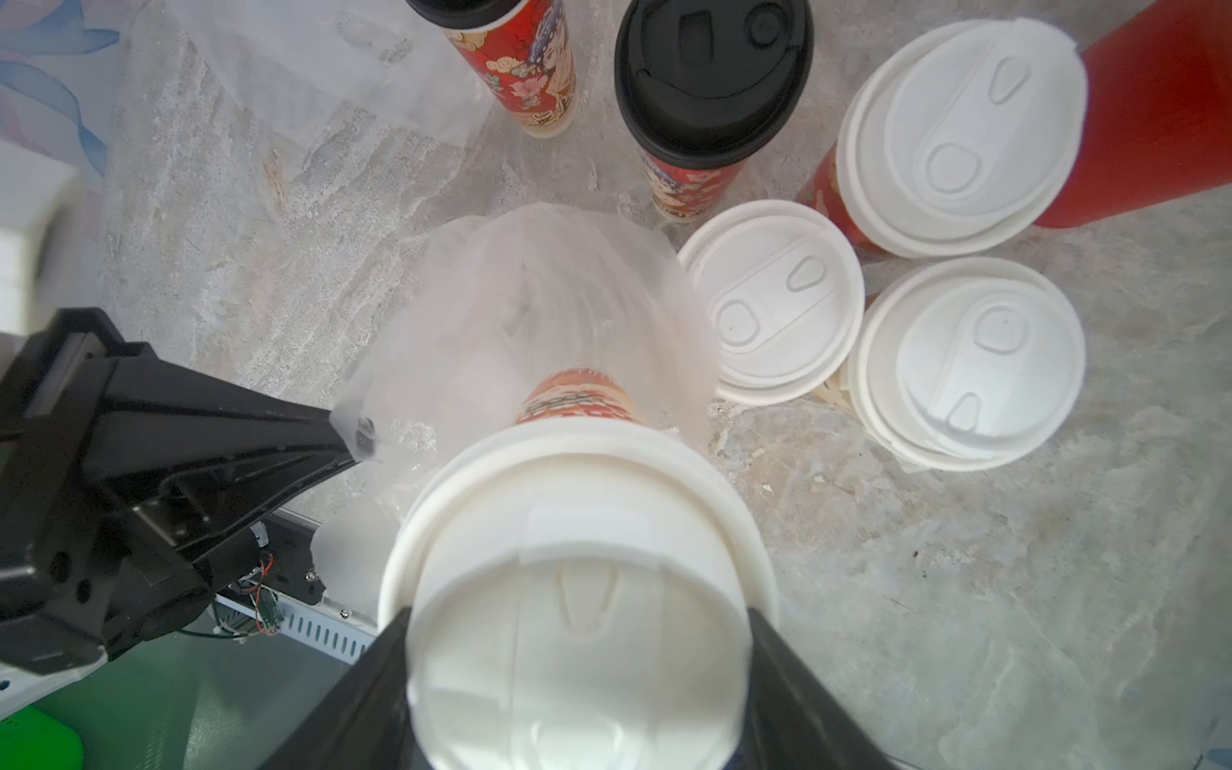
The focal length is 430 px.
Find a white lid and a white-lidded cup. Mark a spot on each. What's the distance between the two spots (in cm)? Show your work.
White lid: at (772, 265), depth ≈ 19.4 cm
White-lidded cup: at (960, 378), depth ≈ 18.5 cm
Difference in the image plane ≈ 9.1 cm
Depth difference = 19.4 - 18.5 = 0.9 cm
Total distance = sqrt(difference in the image plane^2 + depth difference^2) = sqrt(9.1^2 + 0.9^2) = 9.1 cm
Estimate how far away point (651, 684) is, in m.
0.079
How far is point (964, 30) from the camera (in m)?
0.176
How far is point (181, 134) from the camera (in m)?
0.441
